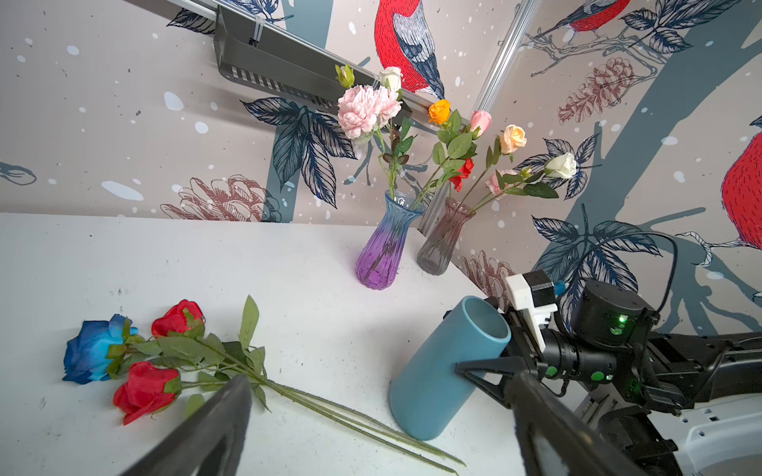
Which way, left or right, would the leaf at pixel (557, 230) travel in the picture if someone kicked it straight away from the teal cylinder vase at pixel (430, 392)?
Right

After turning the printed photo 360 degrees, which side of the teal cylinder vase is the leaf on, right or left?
Right

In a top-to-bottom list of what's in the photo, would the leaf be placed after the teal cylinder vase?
No

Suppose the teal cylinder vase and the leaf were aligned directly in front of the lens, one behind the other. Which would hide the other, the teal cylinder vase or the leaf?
The teal cylinder vase

